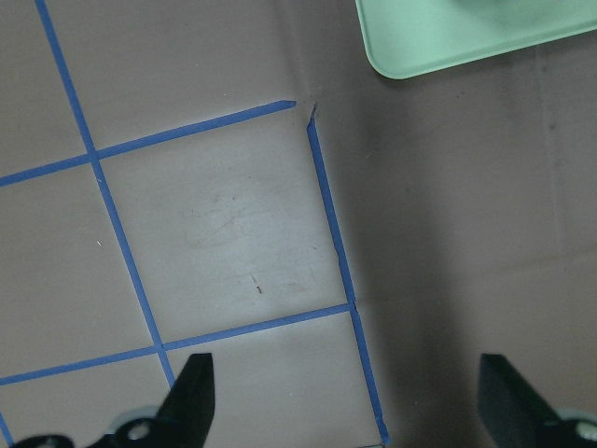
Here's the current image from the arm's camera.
Let me know the depth of the point at x=203, y=295. Round it.
0.51 m.

Need depth of the point at x=29, y=37 from the camera. Round it.
0.45 m.

Can you estimate how far the point at x=509, y=250 is from the point at x=203, y=295? Round it.
0.35 m.

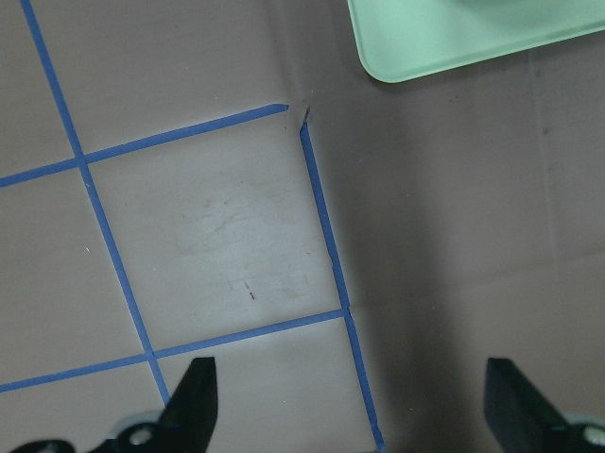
Let me know the depth of the point at x=345, y=172. Round it.
0.47 m.

Need depth of the point at x=54, y=333 from the camera. Round it.
0.52 m.

Can you estimate how far the point at x=168, y=284 is from the point at x=345, y=172? Round it.
0.24 m.

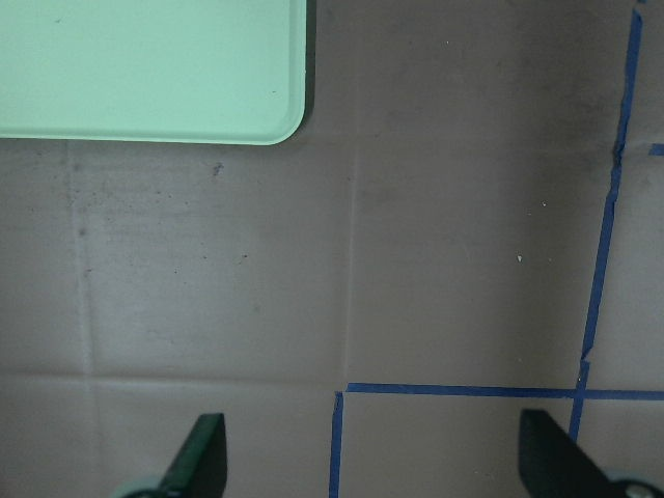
Let me know the depth of the point at x=498, y=36. Round it.
0.40 m.

Need depth of the point at x=307, y=254 from the camera. Round it.
0.44 m.

Can you estimate how far the point at x=209, y=226 is from the point at x=604, y=446? Round it.
0.45 m.

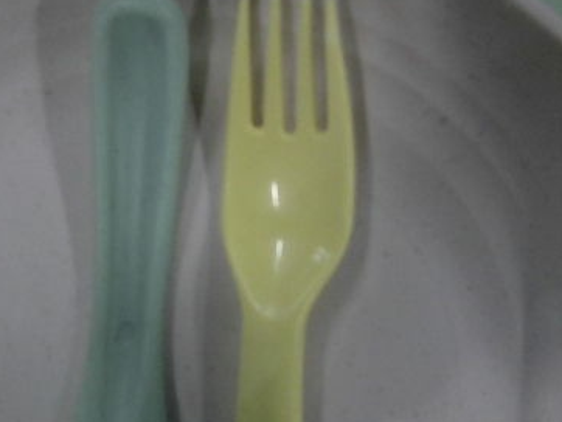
Let me know the depth of the point at x=457, y=326. Round it.
0.16 m.

Need depth of the point at x=297, y=393 from the camera. Round it.
0.14 m.

Can you estimate how far the point at x=561, y=149 is from the point at x=415, y=311? Round it.
0.04 m.

